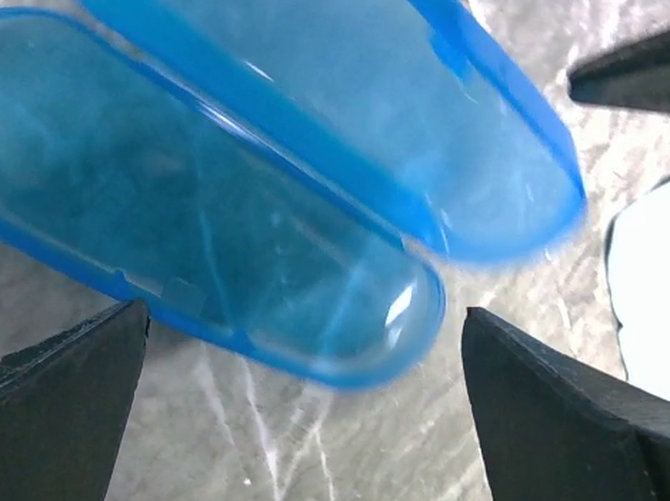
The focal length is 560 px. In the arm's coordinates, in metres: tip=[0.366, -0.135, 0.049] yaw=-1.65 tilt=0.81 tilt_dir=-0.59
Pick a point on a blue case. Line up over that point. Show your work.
Blue case: pixel (317, 119)
Where the gripper would land: (253, 284)
Error right in the picture ≈ 0.022 m
Error up in the picture ≈ 0.054 m
Picture right, in the arm's axes = (cos(yaw), sin(yaw)) = (cos(-1.65), sin(-1.65)) = (-0.079, -0.997)
Picture up, in the arm's axes = (-sin(yaw), cos(yaw)) = (0.997, -0.079)
Move = error right × picture right + error up × picture up = 0.022 × (-0.079, -0.997) + 0.054 × (0.997, -0.079) = (0.052, -0.026) m
New position = tip + move = (0.366, -0.135) + (0.052, -0.026) = (0.418, -0.161) m
Length of the move = √(0.052² + (-0.026)²) = 0.058 m
Lined up before moving (within 0.02 m)? 0.058 ≥ 0.02, so no
